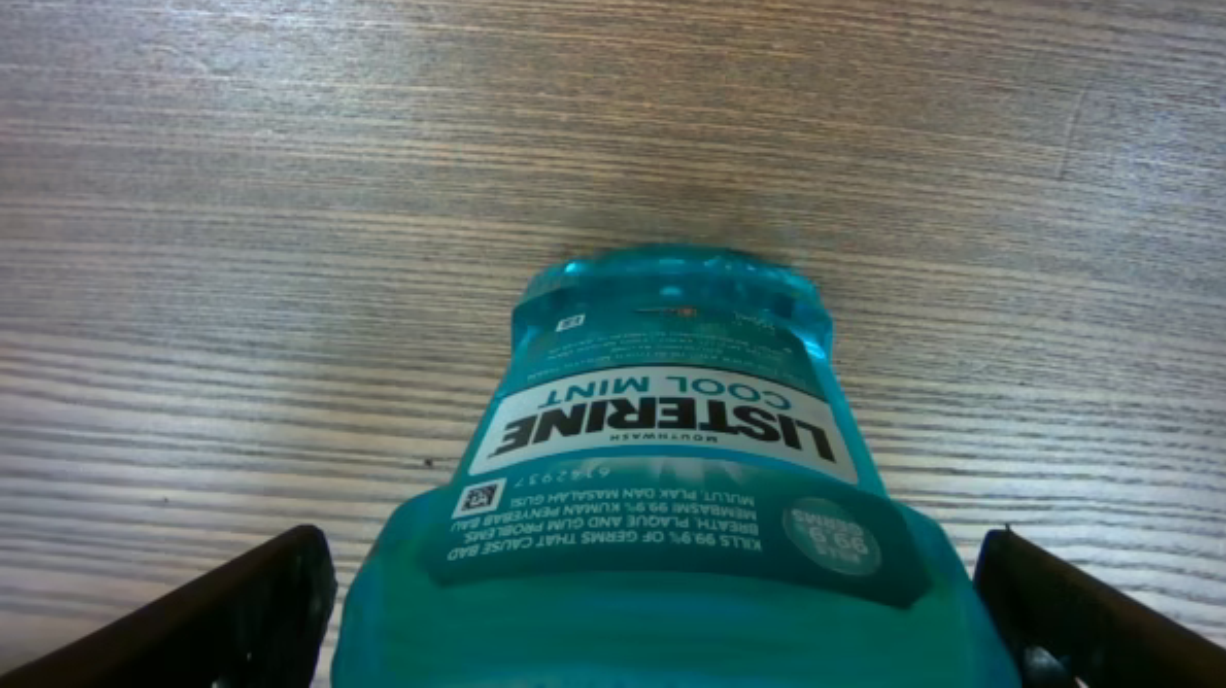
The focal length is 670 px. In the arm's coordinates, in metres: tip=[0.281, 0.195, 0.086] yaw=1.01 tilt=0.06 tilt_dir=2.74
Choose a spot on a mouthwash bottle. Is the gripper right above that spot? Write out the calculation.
Mouthwash bottle: pixel (689, 573)
Spot straight below the gripper: (658, 310)
Offset right in the image ≈ 0.005 m
Offset up in the image ≈ 0.017 m (as if seen from straight overhead; perspective puts the point's pixel below the landing spot)
Image right, in the arm's axes = (cos(yaw), sin(yaw)) = (cos(1.01), sin(1.01)) = (0.532, 0.847)
Image up, in the arm's axes = (-sin(yaw), cos(yaw)) = (-0.847, 0.532)
Move = offset right * image right + offset up * image up = 0.005 * (0.532, 0.847) + 0.017 * (-0.847, 0.532) = (-0.012, 0.013) m
Goal = tip + move = (0.281, 0.195) + (-0.012, 0.013) = (0.269, 0.208) m
Distance to move = sqrt((-0.012)^2 + 0.013^2) = 0.018 m
Lined up (within 0.02 m)? 0.018 < 0.02, so yes
